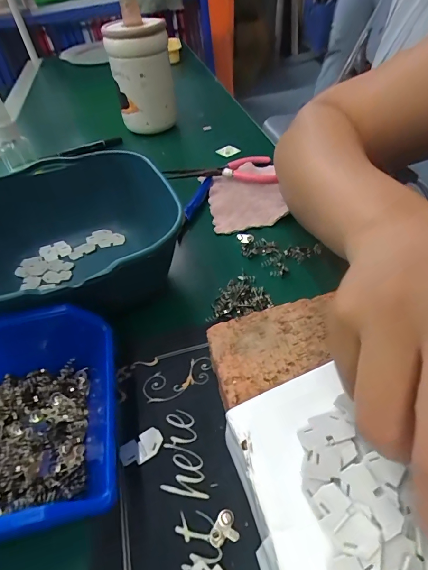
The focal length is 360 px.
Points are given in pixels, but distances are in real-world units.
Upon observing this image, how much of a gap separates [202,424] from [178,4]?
4.551 ft

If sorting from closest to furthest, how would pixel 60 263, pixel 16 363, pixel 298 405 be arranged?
pixel 298 405
pixel 16 363
pixel 60 263

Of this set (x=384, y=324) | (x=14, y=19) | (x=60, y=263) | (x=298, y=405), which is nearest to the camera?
(x=384, y=324)

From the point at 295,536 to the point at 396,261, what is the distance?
0.373 ft

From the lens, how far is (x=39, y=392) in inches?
9.13

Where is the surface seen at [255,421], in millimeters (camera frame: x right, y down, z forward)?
(20, 66, 173)

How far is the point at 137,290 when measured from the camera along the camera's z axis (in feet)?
0.927

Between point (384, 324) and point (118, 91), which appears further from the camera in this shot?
point (118, 91)

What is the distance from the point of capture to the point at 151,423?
225 mm

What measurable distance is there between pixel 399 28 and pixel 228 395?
1.484m

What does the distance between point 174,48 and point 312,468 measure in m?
1.061

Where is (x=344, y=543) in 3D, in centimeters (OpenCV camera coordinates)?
(4.9, 9.7, 13.4)

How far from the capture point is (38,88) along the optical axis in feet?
2.706

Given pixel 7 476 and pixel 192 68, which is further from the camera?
pixel 192 68

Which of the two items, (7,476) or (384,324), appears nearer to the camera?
(384,324)

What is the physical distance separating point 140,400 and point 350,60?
1.554 m

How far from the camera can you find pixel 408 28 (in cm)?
116.2

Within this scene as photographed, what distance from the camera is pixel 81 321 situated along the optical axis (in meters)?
0.227

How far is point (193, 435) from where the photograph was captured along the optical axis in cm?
21.9

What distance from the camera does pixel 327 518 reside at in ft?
0.462

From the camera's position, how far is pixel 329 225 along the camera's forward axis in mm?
317

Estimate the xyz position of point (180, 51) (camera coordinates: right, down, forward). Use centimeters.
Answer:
(-9.3, -64.1, 97.8)

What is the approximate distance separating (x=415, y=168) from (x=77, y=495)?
0.328 metres
